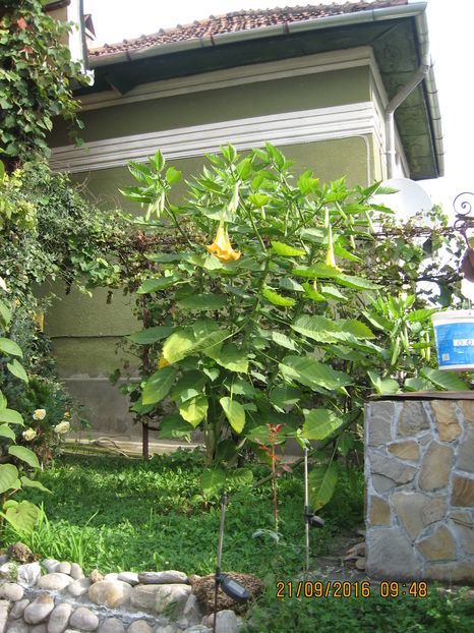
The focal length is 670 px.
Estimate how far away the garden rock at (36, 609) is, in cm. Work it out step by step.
Opposite edges: (24, 622), (53, 598)
Physical span ≈ 17.6 cm
Apparent span = √((53 − 24)² + (622 − 598)²) = 38 px
Distance from the camera = focal length × physical span ÷ apparent span = 670 × 17.6 ÷ 38 = 310.3 cm
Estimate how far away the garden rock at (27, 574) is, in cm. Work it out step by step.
Opposite edges: (16, 572), (41, 572)
Physical span ≈ 12.5 cm
Apparent span = 41 − 16 = 25 px
Distance from the camera = focal length × physical span ÷ apparent span = 670 × 12.5 ÷ 25 = 335.0 cm
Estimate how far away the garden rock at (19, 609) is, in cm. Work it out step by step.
Opposite edges: (23, 598), (14, 619)
Physical span ≈ 11.4 cm
Apparent span = √((23 − 14)² + (619 − 598)²) = 23 px
Distance from the camera = focal length × physical span ÷ apparent span = 670 × 11.4 ÷ 23 = 332.1 cm
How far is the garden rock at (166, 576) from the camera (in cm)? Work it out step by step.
Opposite edges: (138, 577), (187, 576)
Physical span ≈ 23.3 cm
Apparent span = √((187 − 138)² + (577 − 576)²) = 49 px
Distance from the camera = focal length × physical span ÷ apparent span = 670 × 23.3 ÷ 49 = 318.6 cm
